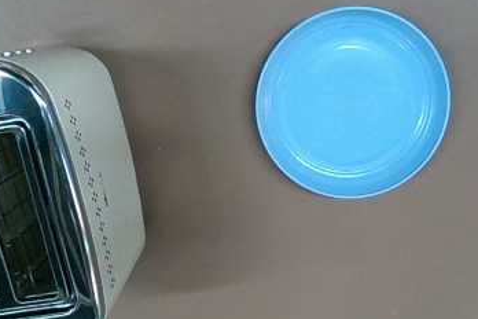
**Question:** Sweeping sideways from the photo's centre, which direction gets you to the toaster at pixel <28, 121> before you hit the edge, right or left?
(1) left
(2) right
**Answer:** 1

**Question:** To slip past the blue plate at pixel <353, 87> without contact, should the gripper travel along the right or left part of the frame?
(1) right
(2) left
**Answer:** 2

